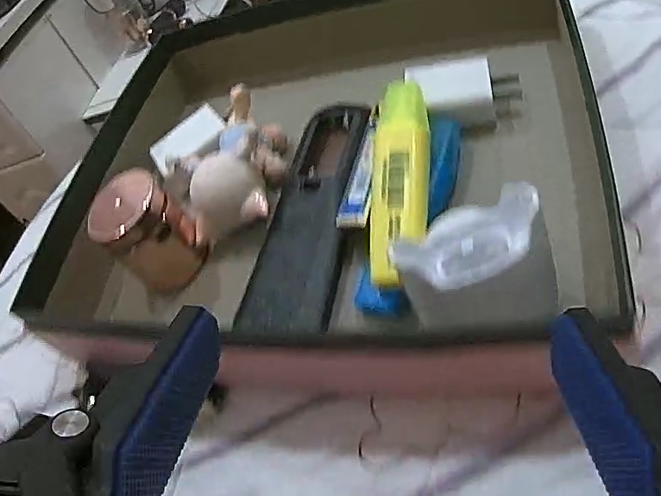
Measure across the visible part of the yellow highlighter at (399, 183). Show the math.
Physical span ≈ 2.5 cm
Opposite edges: (372, 183), (428, 185)
Apparent span = sqrt((428 - 372)^2 + (185 - 183)^2) = 56 px
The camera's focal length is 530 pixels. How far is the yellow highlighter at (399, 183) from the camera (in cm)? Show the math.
Distance = focal length * physical span / apparent span = 530 * 2.5 / 56 = 23.7 cm
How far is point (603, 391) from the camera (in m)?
0.084
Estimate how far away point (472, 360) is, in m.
0.161
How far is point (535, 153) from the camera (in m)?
0.258
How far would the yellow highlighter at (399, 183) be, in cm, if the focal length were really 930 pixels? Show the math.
Distance = focal length * physical span / apparent span = 930 * 2.5 / 56 = 41.5 cm
